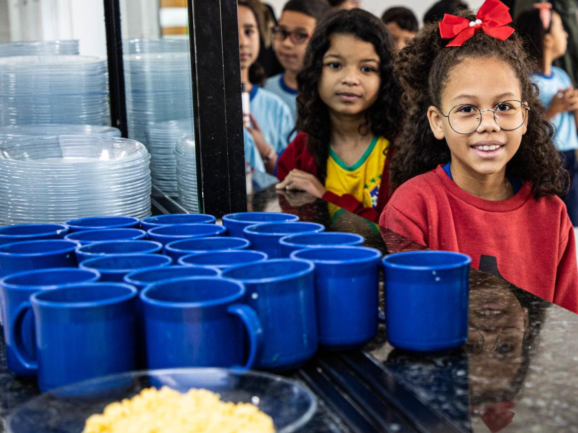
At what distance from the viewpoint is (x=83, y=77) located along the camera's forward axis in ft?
7.53

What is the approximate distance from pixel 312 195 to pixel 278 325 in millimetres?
1406

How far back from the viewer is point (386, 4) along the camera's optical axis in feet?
16.7

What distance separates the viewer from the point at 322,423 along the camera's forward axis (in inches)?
31.6

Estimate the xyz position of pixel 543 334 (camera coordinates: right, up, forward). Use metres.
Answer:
(0.31, -0.15, 1.03)

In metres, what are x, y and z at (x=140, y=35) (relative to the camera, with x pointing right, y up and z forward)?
(-0.37, 0.45, 2.10)

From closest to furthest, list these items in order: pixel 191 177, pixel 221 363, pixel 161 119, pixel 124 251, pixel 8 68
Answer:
pixel 221 363
pixel 124 251
pixel 191 177
pixel 161 119
pixel 8 68

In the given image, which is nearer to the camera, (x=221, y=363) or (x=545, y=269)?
(x=221, y=363)

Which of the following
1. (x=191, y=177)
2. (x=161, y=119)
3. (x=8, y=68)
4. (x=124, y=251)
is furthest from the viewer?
(x=8, y=68)

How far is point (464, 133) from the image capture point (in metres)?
1.77

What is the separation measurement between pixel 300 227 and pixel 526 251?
720mm

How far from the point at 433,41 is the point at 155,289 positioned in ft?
4.21

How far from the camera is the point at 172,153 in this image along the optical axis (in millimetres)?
1860

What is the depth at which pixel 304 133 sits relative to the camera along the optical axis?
2.69 meters

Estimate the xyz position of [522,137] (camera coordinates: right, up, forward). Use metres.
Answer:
(0.52, 0.18, 1.87)

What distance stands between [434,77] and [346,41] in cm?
73

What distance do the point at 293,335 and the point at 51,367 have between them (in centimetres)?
26

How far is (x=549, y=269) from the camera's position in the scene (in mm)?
1783

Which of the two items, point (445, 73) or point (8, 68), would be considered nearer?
point (445, 73)

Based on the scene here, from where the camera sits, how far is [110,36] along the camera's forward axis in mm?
2545

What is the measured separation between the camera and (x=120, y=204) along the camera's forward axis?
1593 mm

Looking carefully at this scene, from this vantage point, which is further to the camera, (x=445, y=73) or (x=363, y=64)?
(x=363, y=64)

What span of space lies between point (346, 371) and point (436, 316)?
0.12m
